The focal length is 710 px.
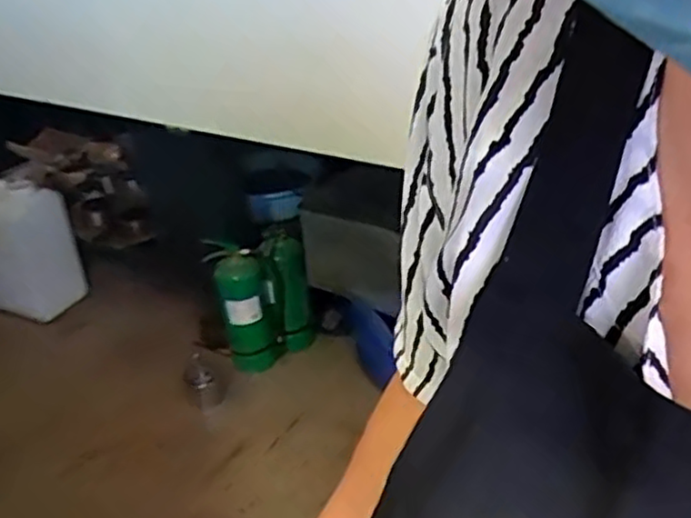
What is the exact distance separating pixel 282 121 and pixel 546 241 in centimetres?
91.3

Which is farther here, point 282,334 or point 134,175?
point 134,175

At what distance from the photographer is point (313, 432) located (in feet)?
5.408

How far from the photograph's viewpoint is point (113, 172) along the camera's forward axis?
2.156 meters

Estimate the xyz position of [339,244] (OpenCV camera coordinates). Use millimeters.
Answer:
(-13, -34, 1587)

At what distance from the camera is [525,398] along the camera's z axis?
0.731ft

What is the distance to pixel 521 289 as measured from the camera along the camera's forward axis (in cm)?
22.3

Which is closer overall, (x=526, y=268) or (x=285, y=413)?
(x=526, y=268)

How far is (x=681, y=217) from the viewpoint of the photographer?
0.195m

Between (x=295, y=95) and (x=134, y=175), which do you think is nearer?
(x=295, y=95)

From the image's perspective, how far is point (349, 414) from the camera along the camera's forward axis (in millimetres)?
1652

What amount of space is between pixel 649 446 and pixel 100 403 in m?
1.883

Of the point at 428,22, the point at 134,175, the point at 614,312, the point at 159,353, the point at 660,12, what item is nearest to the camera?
the point at 660,12

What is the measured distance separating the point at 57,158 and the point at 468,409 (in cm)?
214.2

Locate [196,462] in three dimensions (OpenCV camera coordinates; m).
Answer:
(-0.342, 0.468, 1.639)

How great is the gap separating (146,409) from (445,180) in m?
1.630

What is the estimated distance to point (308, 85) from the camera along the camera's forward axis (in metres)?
1.019

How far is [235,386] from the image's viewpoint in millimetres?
1806

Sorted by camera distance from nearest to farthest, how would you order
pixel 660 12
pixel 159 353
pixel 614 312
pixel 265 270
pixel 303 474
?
pixel 660 12, pixel 614 312, pixel 303 474, pixel 265 270, pixel 159 353

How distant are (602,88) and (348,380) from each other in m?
1.528

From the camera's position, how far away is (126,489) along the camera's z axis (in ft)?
5.345

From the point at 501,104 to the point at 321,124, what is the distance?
3.044 ft

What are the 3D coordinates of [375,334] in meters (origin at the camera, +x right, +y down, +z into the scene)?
(0.070, 0.180, 1.668)
